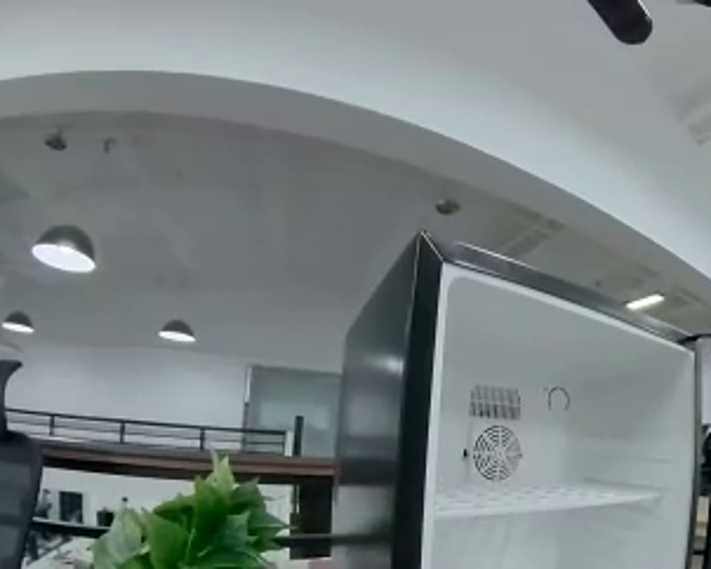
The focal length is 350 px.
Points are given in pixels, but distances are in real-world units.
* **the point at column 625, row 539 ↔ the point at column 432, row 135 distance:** 4.6 ft.
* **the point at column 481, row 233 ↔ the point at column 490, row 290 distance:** 10.9 ft.
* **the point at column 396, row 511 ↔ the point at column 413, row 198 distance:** 10.1 ft.
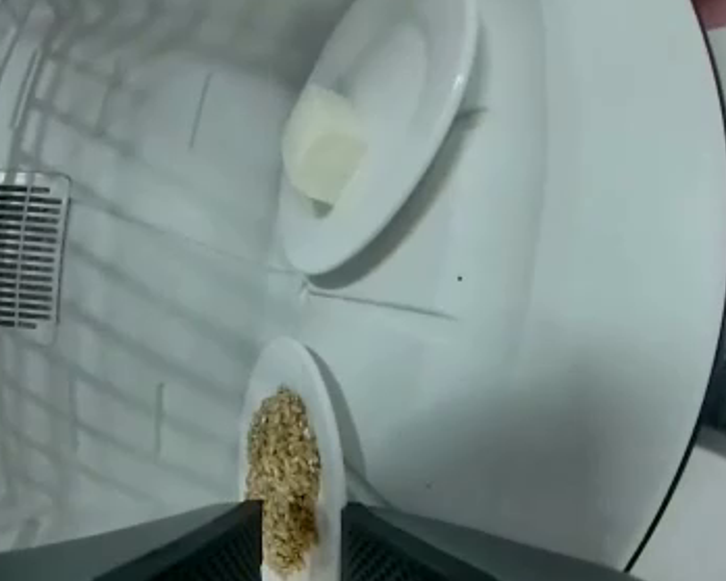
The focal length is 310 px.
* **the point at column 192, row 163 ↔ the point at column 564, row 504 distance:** 0.8 ft.
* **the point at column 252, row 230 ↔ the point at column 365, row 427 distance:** 0.5 ft.
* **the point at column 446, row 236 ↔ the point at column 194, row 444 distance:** 0.7 ft.
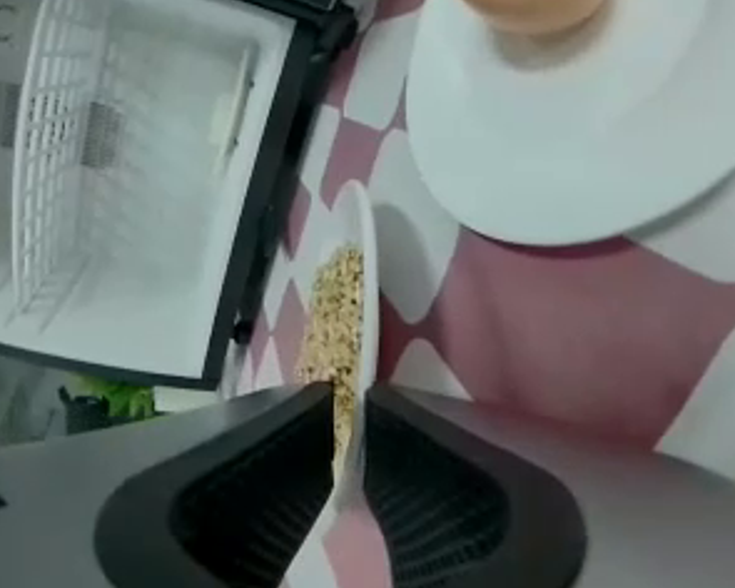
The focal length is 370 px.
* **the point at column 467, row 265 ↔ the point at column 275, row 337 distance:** 0.8 ft.
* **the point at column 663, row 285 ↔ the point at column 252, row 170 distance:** 1.0 ft.
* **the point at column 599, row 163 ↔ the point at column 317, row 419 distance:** 0.3 ft.
